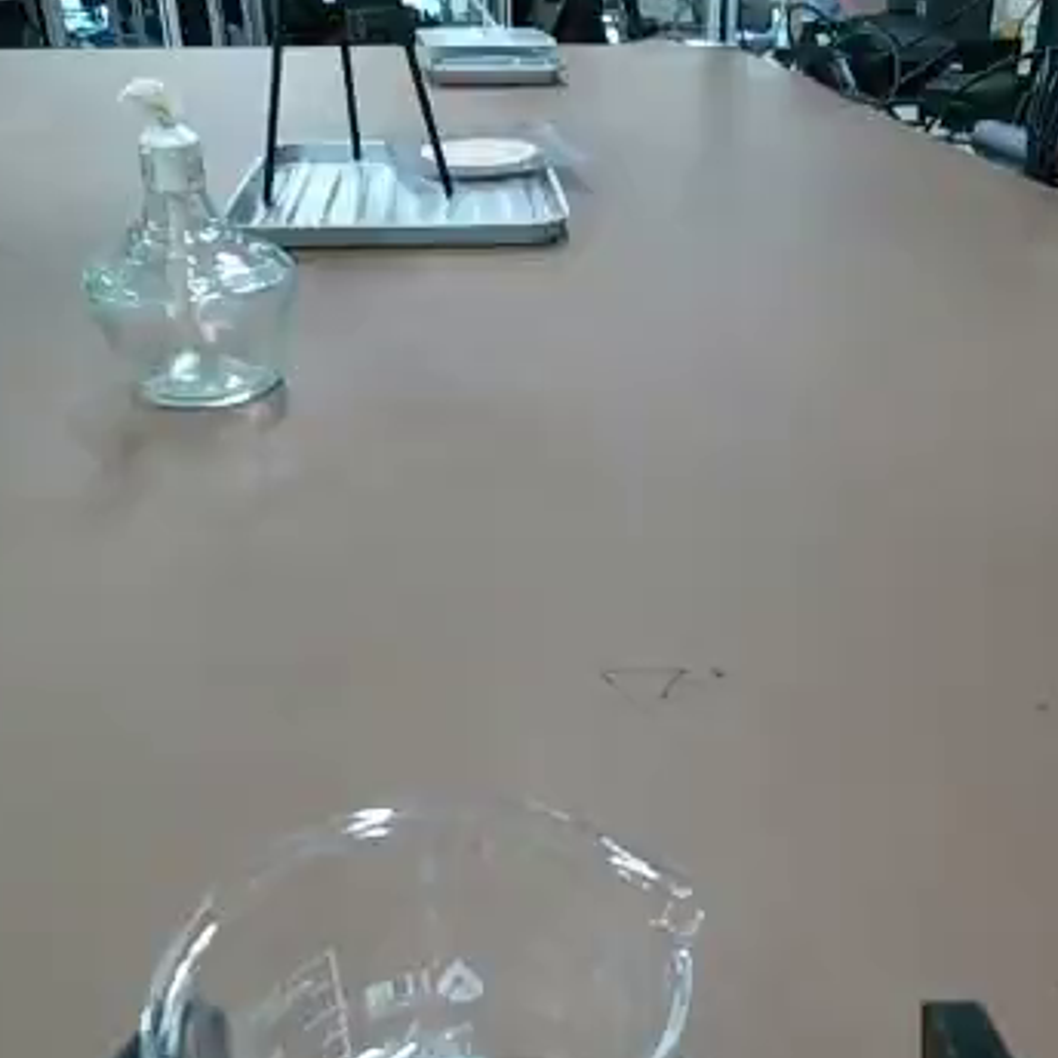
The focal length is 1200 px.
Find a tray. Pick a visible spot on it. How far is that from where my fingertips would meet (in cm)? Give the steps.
Where the fingertips would meet: at (581, 1009), depth ≈ 15.6 cm
Tray: at (407, 216), depth ≈ 70.9 cm
Ahead = object depth - fingertip depth = 70.9 - 15.6 = 55.3 cm
Right of the fingertips ≈ -13.4 cm
Down from the fingertips ≈ -27.9 cm
Distance = sqrt(ahead^2 + right^2 + down^2) = sqrt(55.3^2 + (-13.4)^2 + (-27.9)^2) = 63.4 cm
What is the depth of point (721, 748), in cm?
28.3
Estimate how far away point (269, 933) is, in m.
0.150
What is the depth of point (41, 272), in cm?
61.3
